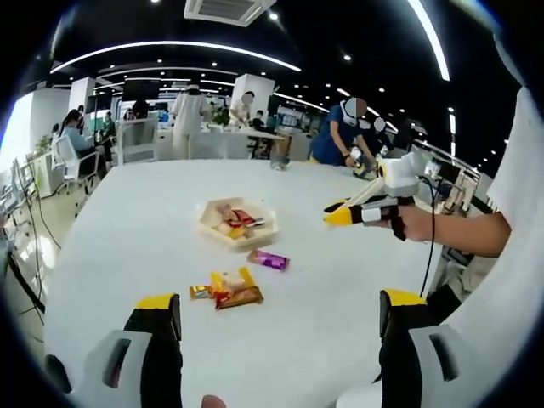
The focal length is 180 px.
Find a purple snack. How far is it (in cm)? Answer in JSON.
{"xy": [257, 257], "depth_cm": 37.4}
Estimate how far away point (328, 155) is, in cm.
158.6
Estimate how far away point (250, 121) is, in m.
4.071
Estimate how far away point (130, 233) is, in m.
0.342
